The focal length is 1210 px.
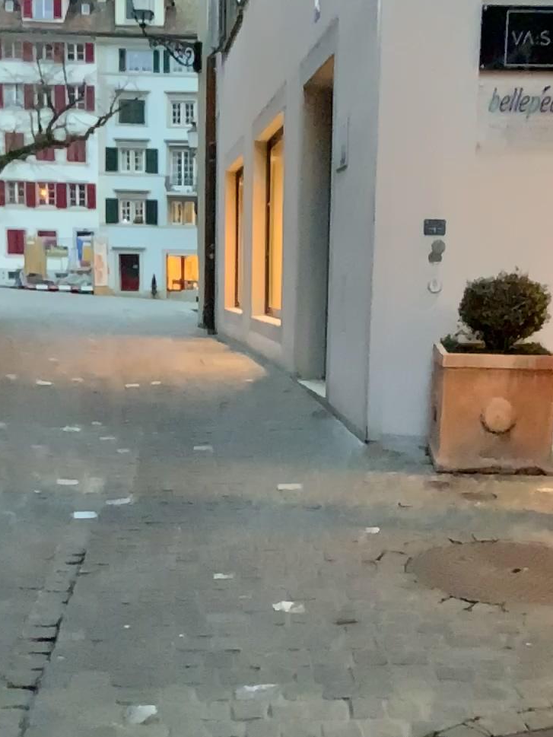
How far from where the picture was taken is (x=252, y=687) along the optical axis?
3.04m

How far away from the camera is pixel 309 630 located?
11.3ft

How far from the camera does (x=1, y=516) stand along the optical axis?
467 cm

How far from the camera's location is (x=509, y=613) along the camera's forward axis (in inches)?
142

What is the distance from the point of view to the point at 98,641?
11.0 feet

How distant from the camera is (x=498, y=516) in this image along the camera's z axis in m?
4.68
